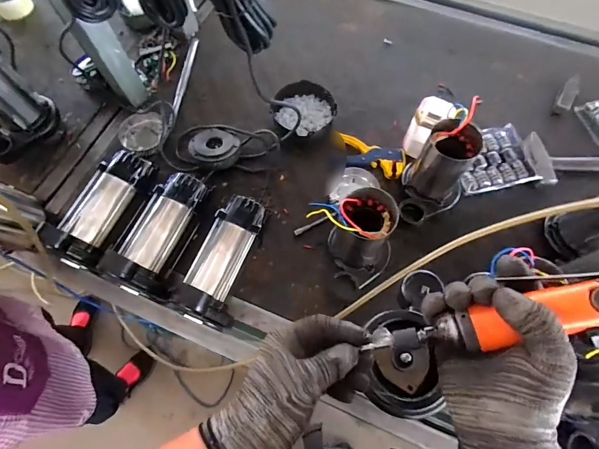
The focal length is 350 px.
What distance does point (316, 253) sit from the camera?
708mm

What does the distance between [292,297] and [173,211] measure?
27.5 centimetres

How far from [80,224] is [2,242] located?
0.150 m

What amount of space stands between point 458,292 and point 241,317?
47.4cm

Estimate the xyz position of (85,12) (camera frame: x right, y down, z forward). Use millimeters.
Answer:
(-301, -298, 498)

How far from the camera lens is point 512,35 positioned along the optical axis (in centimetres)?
93.2

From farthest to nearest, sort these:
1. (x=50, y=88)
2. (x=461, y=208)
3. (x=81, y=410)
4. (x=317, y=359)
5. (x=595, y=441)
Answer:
(x=50, y=88), (x=81, y=410), (x=461, y=208), (x=595, y=441), (x=317, y=359)

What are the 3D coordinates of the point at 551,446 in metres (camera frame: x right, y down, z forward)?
(0.181, 0.159, 0.255)

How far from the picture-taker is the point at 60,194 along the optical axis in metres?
0.771

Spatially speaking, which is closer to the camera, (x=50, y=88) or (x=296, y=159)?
(x=296, y=159)

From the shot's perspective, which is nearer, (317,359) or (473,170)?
(317,359)

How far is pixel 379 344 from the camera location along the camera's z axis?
32.4cm

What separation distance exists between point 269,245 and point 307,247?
7.8cm

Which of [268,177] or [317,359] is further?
[268,177]

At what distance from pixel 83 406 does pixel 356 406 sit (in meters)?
0.645

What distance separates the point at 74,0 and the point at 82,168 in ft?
1.329

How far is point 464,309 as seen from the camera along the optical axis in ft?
0.969

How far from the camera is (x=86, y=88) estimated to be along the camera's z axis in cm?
87.6

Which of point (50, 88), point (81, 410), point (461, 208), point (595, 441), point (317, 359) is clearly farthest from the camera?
point (50, 88)

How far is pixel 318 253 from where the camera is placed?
708 millimetres

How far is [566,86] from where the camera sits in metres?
0.849

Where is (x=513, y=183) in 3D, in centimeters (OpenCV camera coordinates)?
(44.9, -8.7, 74.5)

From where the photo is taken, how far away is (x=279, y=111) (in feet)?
2.717
